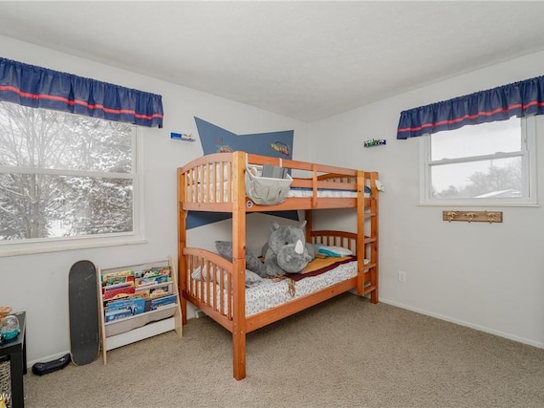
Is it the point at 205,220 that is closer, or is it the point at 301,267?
the point at 301,267

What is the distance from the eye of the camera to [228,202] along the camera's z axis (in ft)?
6.31

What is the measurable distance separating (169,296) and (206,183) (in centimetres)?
117

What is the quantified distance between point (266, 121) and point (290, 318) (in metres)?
2.56

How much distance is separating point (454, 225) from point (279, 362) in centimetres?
222

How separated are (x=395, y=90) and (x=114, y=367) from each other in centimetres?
384

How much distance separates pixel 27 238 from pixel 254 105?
9.03 feet

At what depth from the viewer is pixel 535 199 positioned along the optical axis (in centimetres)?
229

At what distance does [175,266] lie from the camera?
270 centimetres

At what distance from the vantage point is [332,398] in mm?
1684

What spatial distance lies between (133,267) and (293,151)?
2.69 m

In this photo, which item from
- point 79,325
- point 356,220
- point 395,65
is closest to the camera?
point 79,325

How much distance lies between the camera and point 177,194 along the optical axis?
271 centimetres

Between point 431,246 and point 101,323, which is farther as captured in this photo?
point 431,246

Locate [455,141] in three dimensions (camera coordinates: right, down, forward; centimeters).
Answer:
(195, -66, 279)

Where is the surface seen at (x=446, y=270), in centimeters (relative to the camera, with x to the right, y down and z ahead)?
(185, 71, 280)

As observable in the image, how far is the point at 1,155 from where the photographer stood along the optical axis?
1.92 meters

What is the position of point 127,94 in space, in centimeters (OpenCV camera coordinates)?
(-137, -104, 237)

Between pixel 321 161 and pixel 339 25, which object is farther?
pixel 321 161

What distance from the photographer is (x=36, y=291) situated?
2.00 metres

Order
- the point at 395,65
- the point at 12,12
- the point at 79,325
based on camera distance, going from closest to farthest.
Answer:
the point at 12,12 < the point at 79,325 < the point at 395,65

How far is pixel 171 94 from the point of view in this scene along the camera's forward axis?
8.86 ft

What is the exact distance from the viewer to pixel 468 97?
8.43ft
